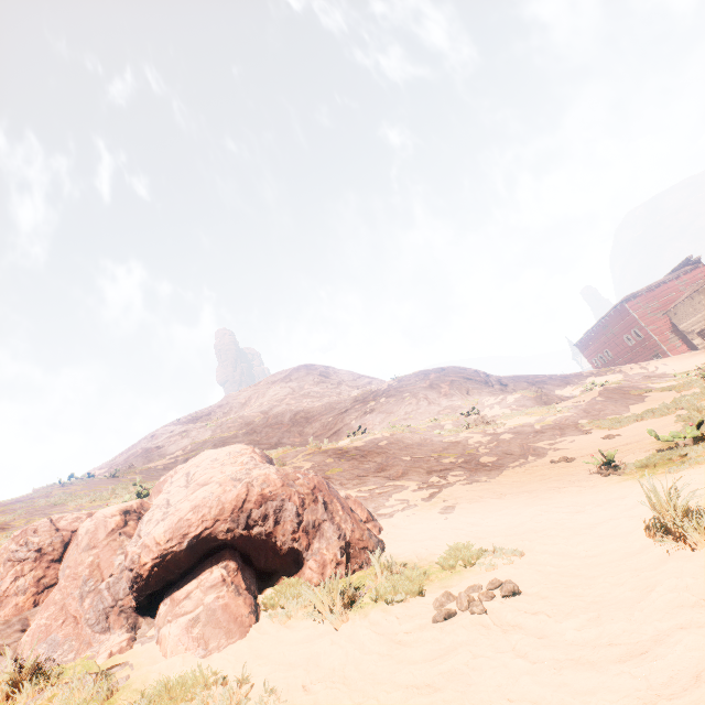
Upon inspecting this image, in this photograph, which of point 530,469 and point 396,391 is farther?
point 396,391

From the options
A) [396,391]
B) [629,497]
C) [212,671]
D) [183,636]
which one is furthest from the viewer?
[396,391]

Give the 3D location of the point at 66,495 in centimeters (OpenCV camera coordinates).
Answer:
(-986, 492, 1216)

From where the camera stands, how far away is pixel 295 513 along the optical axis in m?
4.98

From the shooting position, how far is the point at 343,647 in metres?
3.24

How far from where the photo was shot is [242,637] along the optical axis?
3.80 m

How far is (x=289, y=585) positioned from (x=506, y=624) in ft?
9.31

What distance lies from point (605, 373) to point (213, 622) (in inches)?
1599

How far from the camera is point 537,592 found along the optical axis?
3.09 meters

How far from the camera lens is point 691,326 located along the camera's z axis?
139 ft

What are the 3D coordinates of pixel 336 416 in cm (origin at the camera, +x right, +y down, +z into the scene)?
(-117, 472, 2583)

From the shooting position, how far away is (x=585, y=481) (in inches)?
237

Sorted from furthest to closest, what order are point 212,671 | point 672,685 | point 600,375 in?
1. point 600,375
2. point 212,671
3. point 672,685

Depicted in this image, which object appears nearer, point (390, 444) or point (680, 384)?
point (390, 444)

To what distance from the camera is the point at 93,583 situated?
4539mm

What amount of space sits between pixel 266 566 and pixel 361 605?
1669 mm

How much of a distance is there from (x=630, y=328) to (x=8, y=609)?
62.0 metres

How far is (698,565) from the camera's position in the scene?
2.56 m

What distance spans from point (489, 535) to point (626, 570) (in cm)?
218

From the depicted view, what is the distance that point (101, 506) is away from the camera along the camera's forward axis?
10859mm

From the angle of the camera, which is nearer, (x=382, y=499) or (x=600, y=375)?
(x=382, y=499)

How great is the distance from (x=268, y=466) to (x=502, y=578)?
362 cm

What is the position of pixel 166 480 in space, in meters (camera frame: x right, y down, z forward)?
(-3.47, 2.40, 6.59)
